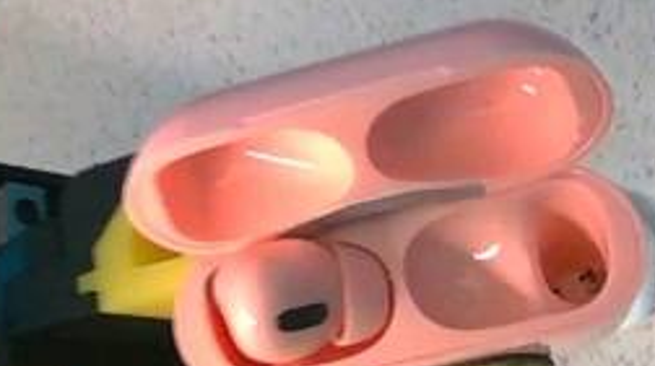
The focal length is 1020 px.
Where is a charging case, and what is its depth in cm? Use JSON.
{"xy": [424, 151], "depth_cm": 12.7}
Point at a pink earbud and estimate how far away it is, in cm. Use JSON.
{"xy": [292, 294], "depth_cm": 12.8}
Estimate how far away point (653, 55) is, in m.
0.416
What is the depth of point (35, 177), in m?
0.207
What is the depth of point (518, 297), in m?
0.129
